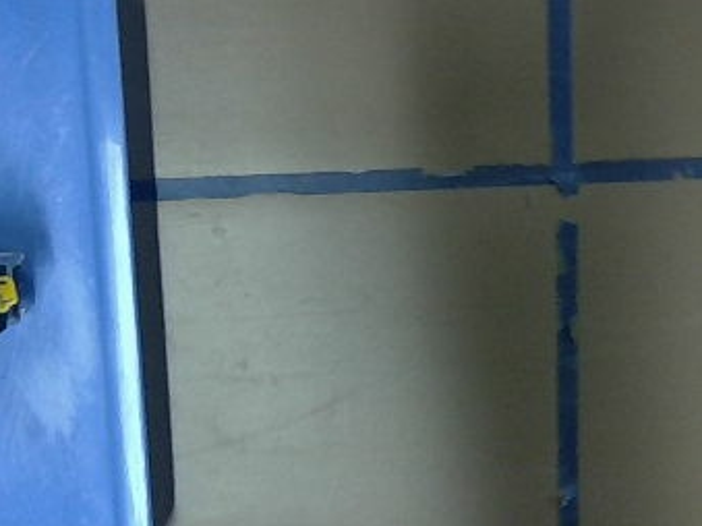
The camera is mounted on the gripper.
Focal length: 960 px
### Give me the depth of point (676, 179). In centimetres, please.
around 42.8 centimetres

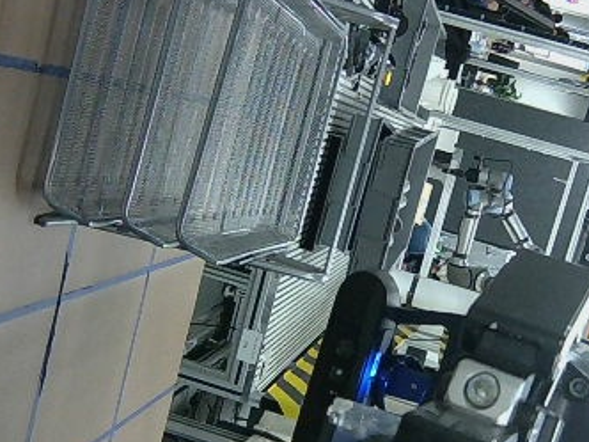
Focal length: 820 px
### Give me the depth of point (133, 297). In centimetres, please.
around 112.2 centimetres

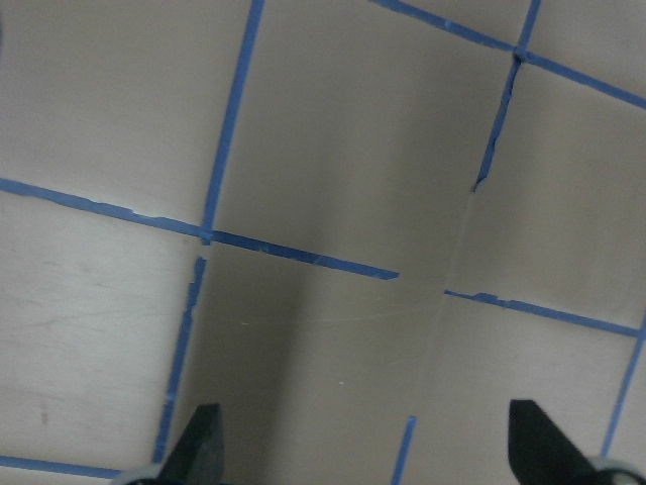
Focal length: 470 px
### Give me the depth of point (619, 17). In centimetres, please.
around 45.7 centimetres

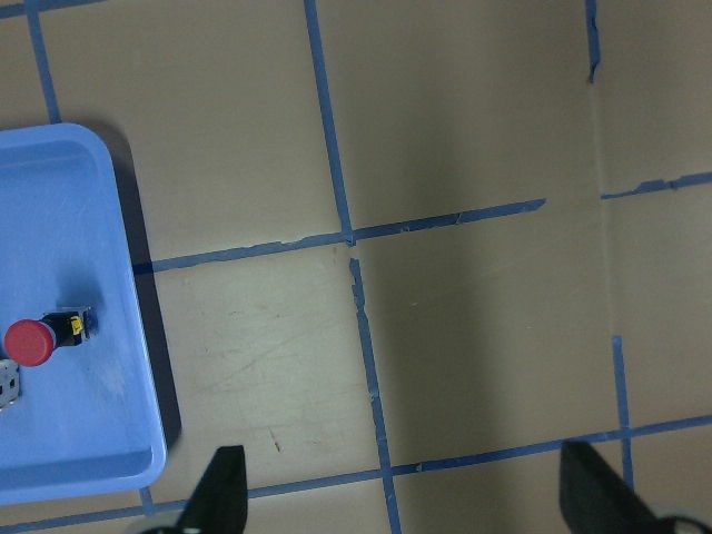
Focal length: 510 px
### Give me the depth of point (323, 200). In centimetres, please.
around 47.1 centimetres

